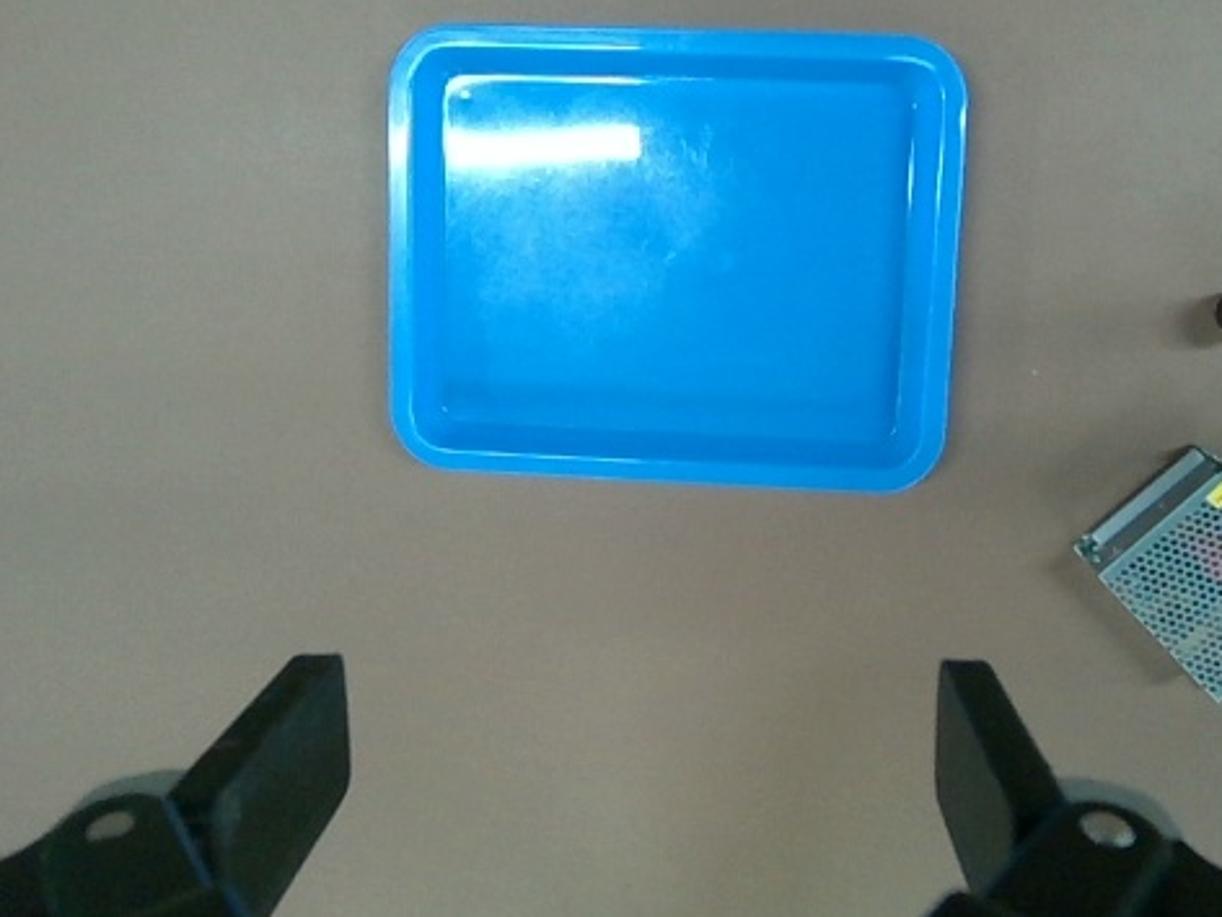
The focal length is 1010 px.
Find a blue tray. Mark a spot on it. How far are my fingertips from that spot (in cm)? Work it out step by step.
Where the fingertips would meet: at (641, 714), depth ≈ 16.4 cm
Blue tray: at (677, 239), depth ≈ 61.4 cm
Forward = object depth - fingertip depth = 61.4 - 16.4 = 45.0 cm
Right of the fingertips ≈ -0.7 cm
Down from the fingertips ≈ -12.0 cm
Total distance = √(forward² + right² + down²) = √(45.0² + (-0.7)² + (-12.0)²) = 46.6 cm
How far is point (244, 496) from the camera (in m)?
0.649
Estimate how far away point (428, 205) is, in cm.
60.8
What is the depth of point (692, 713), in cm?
65.3
